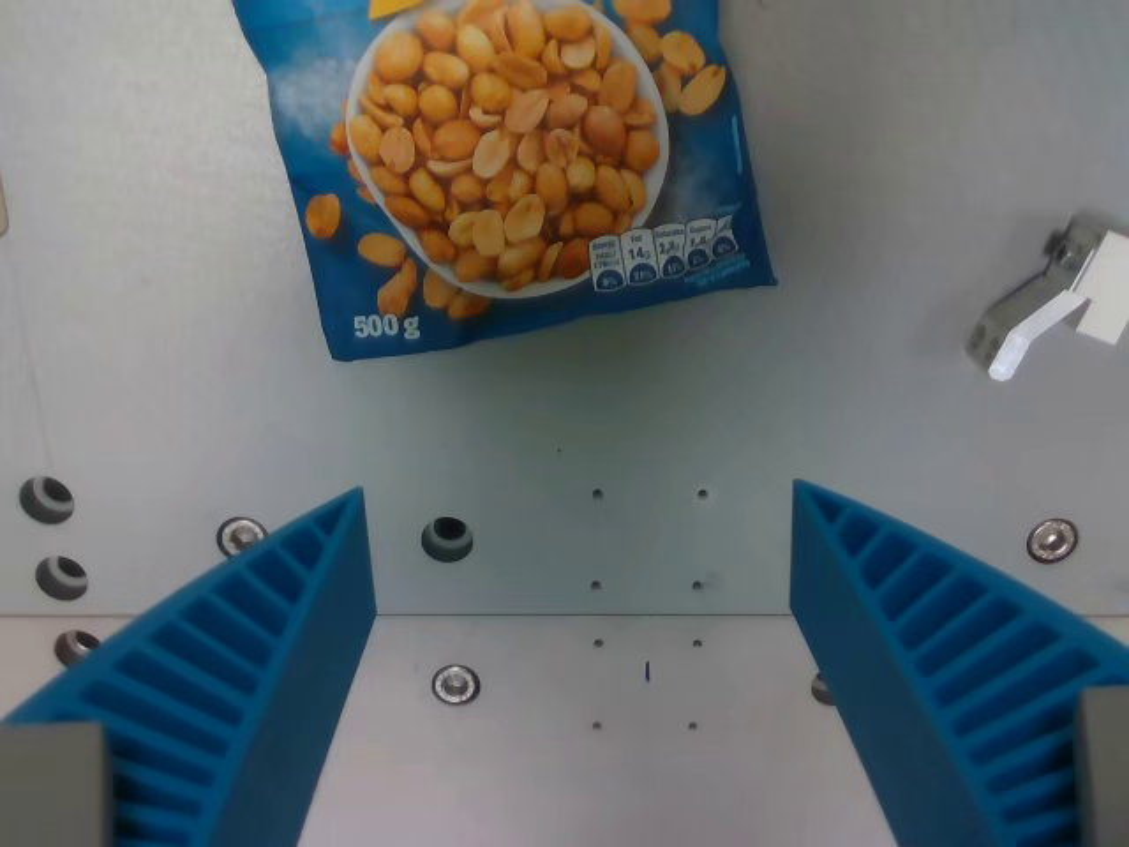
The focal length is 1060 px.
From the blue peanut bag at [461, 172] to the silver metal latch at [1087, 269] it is 19 cm.
